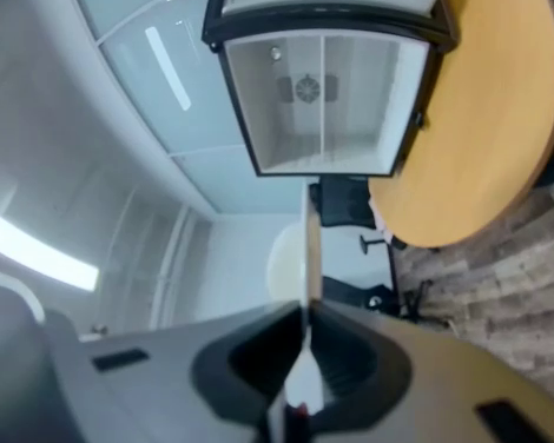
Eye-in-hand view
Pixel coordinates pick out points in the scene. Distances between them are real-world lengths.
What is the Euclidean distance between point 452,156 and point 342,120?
39.6 cm

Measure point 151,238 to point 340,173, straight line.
274.9 cm

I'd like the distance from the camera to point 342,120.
53.4 cm

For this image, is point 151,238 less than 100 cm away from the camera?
no

